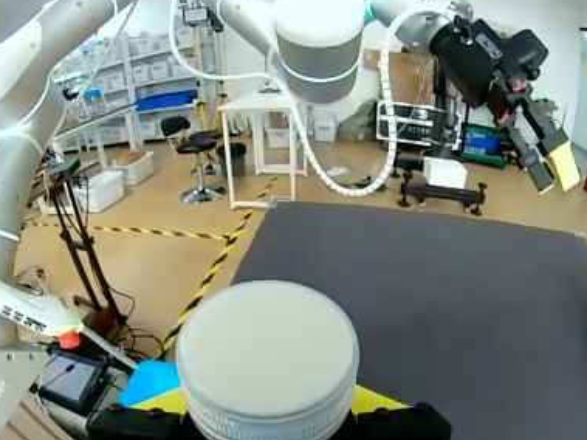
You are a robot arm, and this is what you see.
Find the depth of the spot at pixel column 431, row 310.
~13.6 inches.
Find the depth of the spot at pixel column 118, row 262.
~68.9 inches.
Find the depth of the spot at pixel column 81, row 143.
~168.3 inches.
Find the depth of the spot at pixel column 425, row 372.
~10.6 inches.
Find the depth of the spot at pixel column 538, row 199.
~100.2 inches.
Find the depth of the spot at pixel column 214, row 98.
~153.0 inches.
